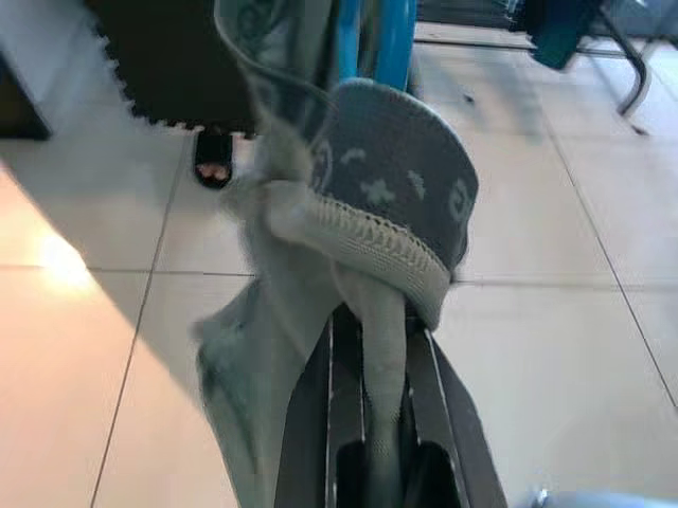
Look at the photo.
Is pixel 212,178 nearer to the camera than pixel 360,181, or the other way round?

pixel 360,181

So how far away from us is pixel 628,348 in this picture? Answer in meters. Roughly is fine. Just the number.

0.96

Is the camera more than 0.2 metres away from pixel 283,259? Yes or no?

No.

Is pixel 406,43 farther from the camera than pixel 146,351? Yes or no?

No.

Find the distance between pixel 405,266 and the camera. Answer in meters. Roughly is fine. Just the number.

0.07

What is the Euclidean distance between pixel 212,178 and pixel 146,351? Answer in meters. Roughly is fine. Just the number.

0.44

